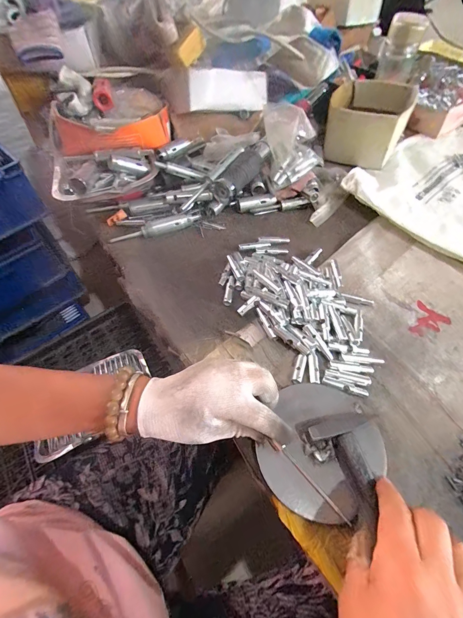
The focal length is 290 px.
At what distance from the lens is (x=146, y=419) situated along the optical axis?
28.0cm

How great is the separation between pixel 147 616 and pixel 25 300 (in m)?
0.83

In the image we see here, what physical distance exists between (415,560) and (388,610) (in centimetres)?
3.4

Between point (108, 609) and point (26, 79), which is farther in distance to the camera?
point (26, 79)

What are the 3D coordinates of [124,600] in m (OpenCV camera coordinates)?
(-0.107, 0.290, 0.289)

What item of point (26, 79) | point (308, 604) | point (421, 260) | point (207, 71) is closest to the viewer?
point (308, 604)

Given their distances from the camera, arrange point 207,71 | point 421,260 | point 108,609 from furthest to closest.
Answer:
point 207,71 > point 421,260 > point 108,609

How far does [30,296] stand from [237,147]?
28.22 inches

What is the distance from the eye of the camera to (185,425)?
26.9 centimetres

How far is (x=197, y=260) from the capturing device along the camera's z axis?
46.1 cm

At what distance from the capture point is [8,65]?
21.12 inches

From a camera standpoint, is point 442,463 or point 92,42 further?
point 92,42

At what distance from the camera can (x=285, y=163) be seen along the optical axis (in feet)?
1.71

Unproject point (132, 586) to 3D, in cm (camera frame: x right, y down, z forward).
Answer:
(-10.4, 29.0, 30.4)

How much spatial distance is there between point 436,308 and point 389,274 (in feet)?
0.26

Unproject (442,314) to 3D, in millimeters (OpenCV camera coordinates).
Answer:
(288, 7, 395)

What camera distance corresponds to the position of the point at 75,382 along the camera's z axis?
30.8 centimetres

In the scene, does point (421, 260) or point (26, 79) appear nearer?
point (421, 260)

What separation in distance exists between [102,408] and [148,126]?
471 mm

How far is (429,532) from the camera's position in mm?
206

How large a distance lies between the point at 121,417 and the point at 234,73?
2.003ft

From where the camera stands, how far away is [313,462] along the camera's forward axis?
0.28 m

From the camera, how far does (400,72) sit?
0.63 meters
